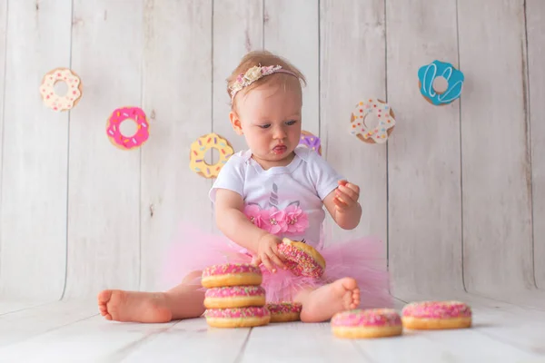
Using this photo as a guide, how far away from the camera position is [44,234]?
6.75ft

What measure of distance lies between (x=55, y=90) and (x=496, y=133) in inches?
58.4

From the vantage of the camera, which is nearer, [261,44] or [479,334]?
[479,334]

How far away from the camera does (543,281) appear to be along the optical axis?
2.07m

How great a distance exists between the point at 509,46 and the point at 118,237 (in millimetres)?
1457

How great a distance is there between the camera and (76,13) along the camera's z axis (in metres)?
2.11

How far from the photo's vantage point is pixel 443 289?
80.1 inches

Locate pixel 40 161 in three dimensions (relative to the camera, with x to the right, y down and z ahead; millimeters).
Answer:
(-770, -68, 2072)

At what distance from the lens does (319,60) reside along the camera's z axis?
2088 millimetres

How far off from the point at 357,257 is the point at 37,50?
1.29 m

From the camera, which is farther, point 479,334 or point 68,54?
point 68,54

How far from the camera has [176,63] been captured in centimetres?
209

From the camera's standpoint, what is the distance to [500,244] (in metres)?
2.08

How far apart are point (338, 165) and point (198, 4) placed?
2.36ft

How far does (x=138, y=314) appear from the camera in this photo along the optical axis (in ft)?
4.29

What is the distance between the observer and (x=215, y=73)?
6.84ft

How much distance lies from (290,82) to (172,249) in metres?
0.56

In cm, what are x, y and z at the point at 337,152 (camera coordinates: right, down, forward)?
(21, -10, 206)

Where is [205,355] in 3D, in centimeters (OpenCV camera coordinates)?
(-10, 26, 94)

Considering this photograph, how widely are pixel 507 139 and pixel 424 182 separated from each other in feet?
1.04
